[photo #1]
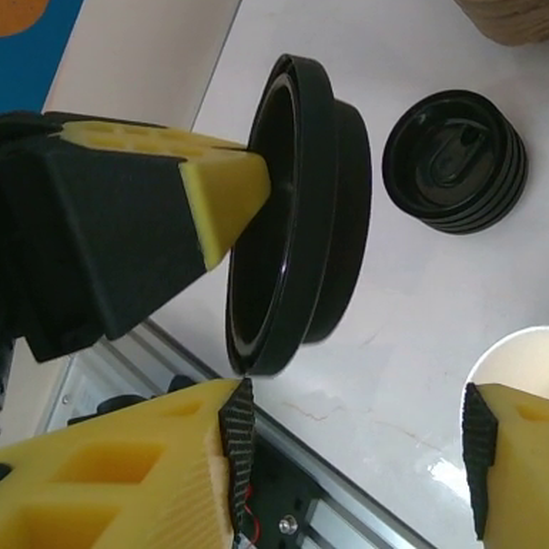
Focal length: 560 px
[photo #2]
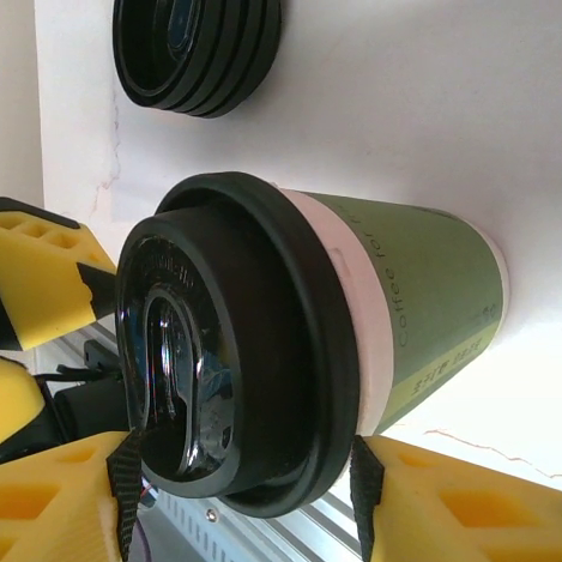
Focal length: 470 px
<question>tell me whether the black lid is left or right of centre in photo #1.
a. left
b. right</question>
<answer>b</answer>
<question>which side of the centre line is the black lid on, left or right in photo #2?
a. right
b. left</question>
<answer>b</answer>
